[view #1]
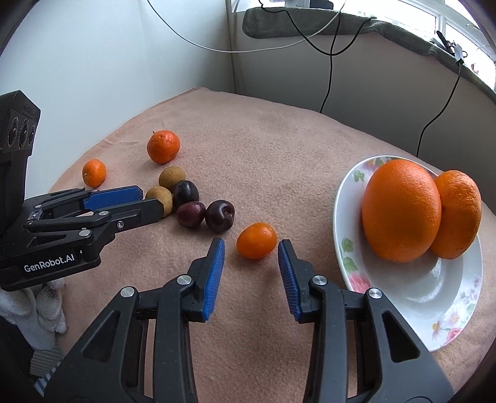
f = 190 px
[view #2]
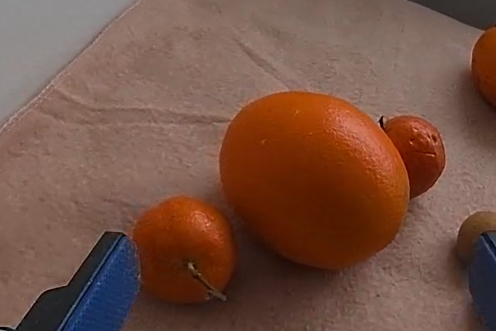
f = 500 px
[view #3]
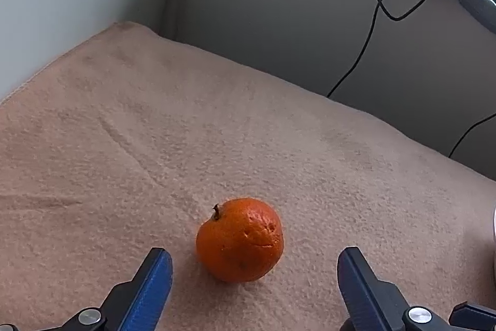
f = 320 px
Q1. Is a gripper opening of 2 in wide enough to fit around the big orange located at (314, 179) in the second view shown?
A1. No

